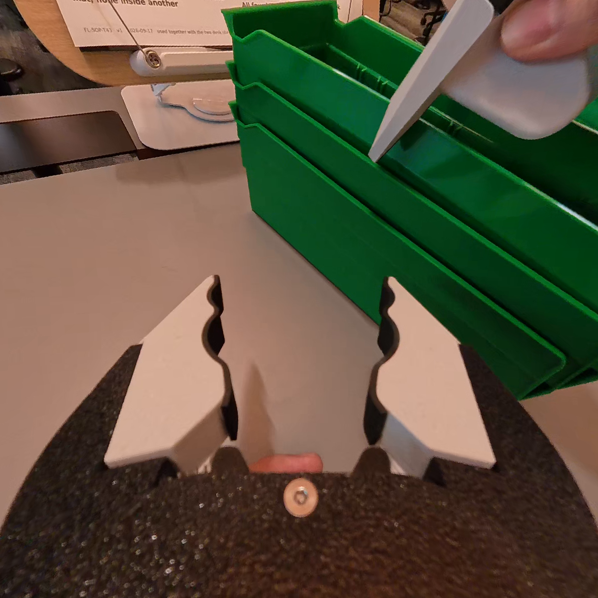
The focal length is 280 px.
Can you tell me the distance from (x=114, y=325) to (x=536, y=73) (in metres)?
0.280

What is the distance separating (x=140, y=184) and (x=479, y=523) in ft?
1.216

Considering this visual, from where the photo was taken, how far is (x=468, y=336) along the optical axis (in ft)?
0.555

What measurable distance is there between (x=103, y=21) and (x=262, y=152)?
156mm

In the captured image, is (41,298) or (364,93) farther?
(41,298)

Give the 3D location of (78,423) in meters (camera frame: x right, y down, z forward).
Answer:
(-0.052, 0.030, 0.066)

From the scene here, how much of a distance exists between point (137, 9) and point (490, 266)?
12.68 inches

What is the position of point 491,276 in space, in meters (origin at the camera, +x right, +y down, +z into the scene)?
(0.096, -0.011, 0.138)

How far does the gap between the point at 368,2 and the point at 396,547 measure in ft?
1.523

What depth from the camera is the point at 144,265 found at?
25.5 cm

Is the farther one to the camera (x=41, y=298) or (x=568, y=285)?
(x=41, y=298)

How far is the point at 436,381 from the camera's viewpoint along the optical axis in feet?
0.250

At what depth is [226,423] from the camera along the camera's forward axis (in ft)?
0.233

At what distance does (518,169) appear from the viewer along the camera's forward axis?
18.3 cm

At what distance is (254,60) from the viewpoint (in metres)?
0.183

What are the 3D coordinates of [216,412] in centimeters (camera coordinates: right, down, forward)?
(-2.0, 2.8, 6.9)

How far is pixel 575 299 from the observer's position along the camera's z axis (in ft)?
0.384

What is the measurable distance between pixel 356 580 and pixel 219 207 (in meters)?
0.316

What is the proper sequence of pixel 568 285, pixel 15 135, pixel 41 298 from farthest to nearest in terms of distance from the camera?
pixel 15 135 → pixel 41 298 → pixel 568 285

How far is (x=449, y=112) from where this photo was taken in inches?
7.62

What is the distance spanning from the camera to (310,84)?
0.166 meters

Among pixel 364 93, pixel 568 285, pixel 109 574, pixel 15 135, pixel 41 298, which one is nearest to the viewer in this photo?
pixel 109 574

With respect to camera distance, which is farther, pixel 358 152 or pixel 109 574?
pixel 358 152
